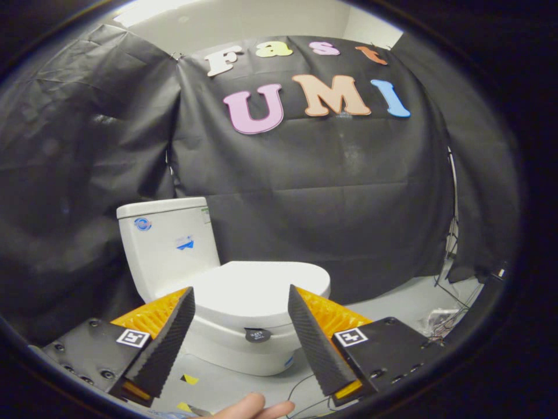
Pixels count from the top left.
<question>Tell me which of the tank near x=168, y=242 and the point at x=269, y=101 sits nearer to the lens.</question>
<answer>The tank near x=168, y=242.</answer>
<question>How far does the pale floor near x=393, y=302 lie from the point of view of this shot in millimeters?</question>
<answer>733 mm.</answer>
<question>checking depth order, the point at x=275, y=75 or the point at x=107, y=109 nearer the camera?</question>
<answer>The point at x=107, y=109.</answer>
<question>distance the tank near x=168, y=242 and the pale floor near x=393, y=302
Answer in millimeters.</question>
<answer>1062 mm.</answer>
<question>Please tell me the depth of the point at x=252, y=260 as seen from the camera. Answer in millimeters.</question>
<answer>871 mm.</answer>
